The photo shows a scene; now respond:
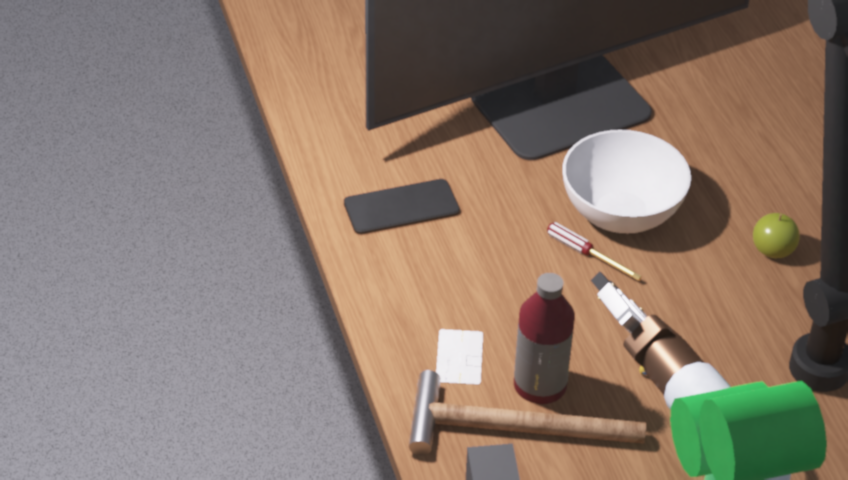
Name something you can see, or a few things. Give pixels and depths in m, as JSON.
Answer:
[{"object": "screwdriver", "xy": [584, 247], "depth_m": 2.335}, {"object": "hammer", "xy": [506, 420], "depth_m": 2.116}]

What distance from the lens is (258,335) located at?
3.13 meters

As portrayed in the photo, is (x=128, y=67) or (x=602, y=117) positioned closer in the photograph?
(x=602, y=117)

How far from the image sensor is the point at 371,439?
2.97 metres

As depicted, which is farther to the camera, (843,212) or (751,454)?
(843,212)

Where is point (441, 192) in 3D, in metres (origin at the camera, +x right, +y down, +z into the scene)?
(0.024, -0.064, 2.414)

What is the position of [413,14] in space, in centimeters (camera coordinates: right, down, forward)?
(-1.3, -28.9, 229.8)

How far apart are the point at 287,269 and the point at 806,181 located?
1114 mm

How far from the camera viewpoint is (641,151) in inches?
95.51

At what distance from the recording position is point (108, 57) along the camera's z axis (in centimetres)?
367.0

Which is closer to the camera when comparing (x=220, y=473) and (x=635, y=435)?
(x=635, y=435)

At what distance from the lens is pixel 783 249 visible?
2316mm

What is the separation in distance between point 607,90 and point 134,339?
3.347 ft

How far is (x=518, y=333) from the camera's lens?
6.940 ft

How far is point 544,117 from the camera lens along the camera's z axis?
8.286 feet

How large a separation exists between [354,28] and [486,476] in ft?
2.95

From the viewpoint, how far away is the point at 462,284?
2304 millimetres

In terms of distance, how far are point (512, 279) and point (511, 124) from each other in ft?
0.96
